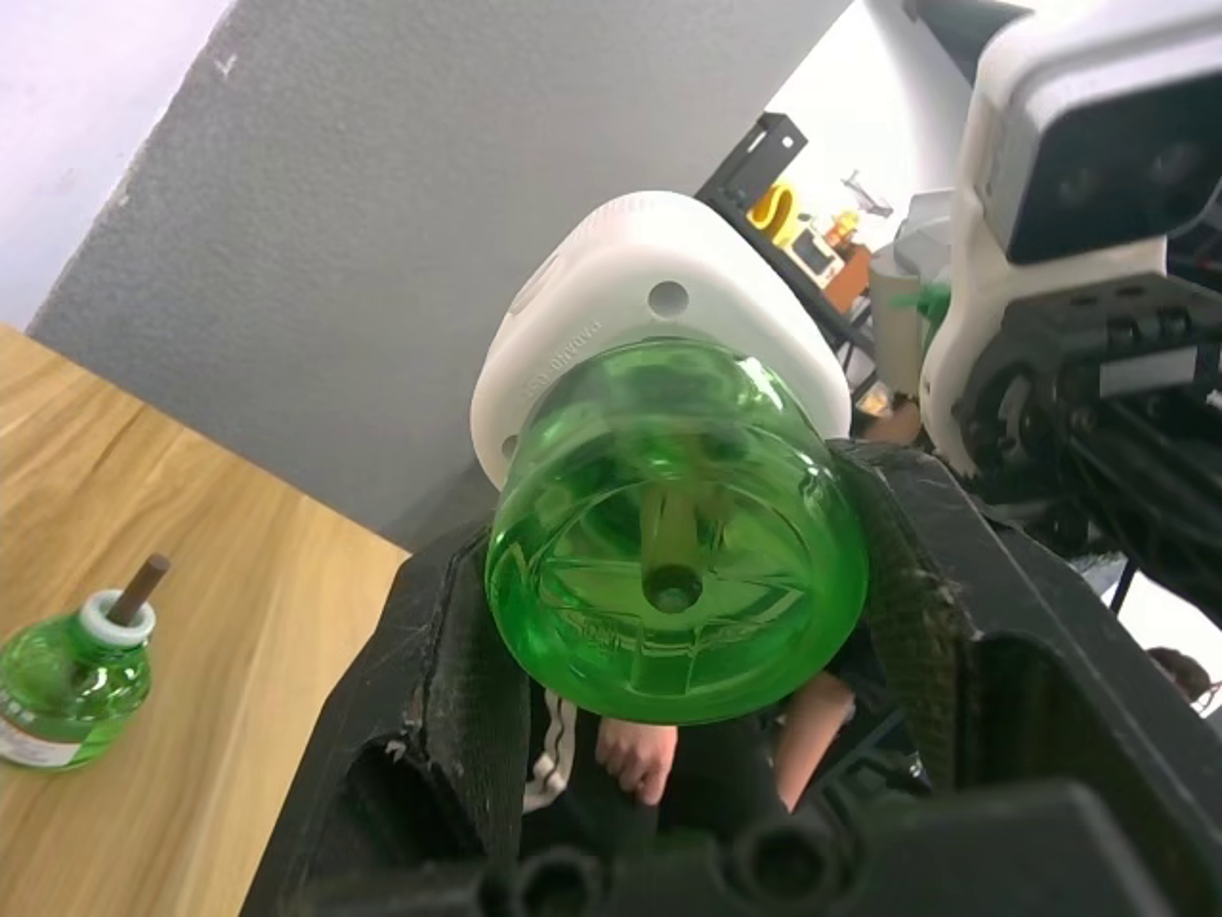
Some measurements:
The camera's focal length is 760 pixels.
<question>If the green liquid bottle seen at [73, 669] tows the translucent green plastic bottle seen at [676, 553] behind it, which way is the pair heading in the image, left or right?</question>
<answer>Left.</answer>
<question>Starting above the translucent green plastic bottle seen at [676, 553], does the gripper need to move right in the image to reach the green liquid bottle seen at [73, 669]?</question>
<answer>No.</answer>
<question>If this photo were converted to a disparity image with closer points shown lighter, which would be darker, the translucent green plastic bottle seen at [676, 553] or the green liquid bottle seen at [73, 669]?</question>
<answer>The green liquid bottle.</answer>
